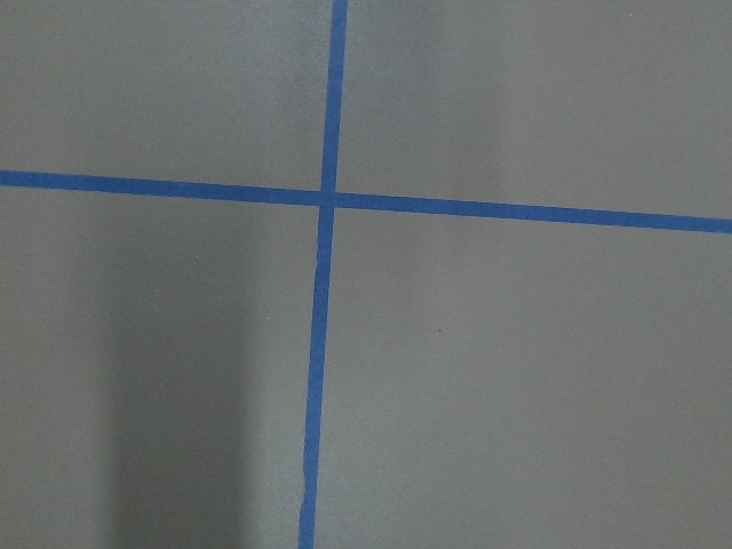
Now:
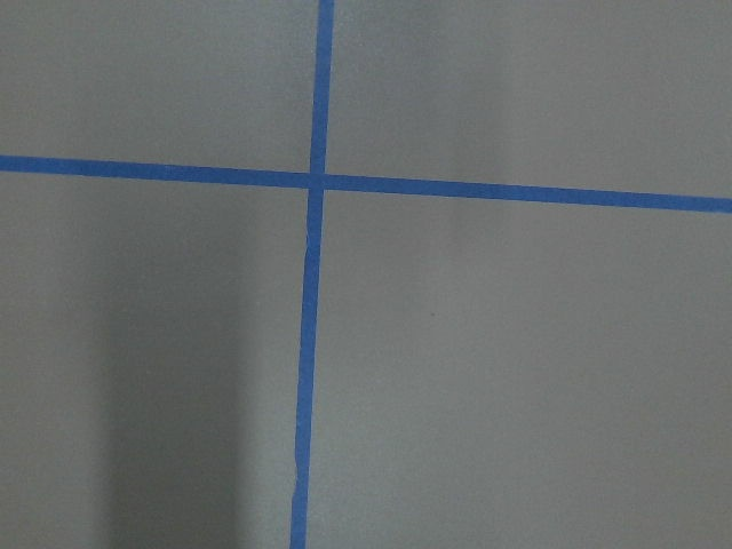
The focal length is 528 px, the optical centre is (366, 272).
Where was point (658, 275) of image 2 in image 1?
[658, 292]
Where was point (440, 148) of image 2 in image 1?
[448, 167]
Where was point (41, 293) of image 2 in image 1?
[56, 307]
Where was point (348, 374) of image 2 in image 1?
[356, 388]
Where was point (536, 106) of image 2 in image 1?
[541, 128]
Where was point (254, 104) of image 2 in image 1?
[267, 123]
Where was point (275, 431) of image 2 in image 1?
[284, 444]
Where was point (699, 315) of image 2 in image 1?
[697, 332]
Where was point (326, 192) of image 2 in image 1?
[336, 210]
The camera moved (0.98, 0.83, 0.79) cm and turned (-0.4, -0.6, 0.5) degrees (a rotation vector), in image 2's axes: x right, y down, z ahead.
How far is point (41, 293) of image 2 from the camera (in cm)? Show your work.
Same point in image 1: (56, 307)
Lens distortion: small
Without the rotation = (56, 307) rotated by (0.4, 0.6, -0.5) degrees = (64, 306)
Disparity in x = 64 − 41 = 23 px
Pixels from centre = 64 − 366 = -302 px
Depth = (focal length × move right − pixels from centre × move ahead) / disparity = (528 × 0.98 − (-302) × 0.79) / 23 = (517.44 − (-238.58)) / 23 = 756.02 / 23 = 32.9 cm
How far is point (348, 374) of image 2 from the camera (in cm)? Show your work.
Same point in image 1: (356, 388)
Lens distortion: small
Without the rotation = (356, 388) rotated by (0.4, 0.6, -0.5) degrees = (363, 384)
Disparity in x = 363 − 348 = 15 px
Pixels from centre = 363 − 366 = -3 px
Depth = (focal length × move right − pixels from centre × move ahead) / disparity = (528 × 0.98 − (-3) × 0.79) / 15 = (517.44 − (-2.37)) / 15 = 519.81 / 15 = 34.7 cm
